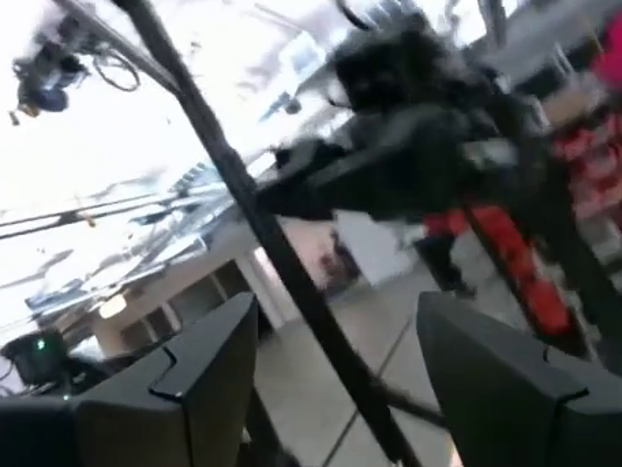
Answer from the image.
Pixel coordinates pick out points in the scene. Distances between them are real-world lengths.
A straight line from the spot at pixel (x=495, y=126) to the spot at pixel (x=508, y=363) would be 0.21 m long.
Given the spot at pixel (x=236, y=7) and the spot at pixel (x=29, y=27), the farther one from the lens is the spot at pixel (x=236, y=7).
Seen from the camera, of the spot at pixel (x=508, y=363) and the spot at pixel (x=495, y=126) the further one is the spot at pixel (x=495, y=126).
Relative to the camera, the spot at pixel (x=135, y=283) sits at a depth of 5.31 m.
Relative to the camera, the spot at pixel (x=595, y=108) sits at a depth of 1.95 m.
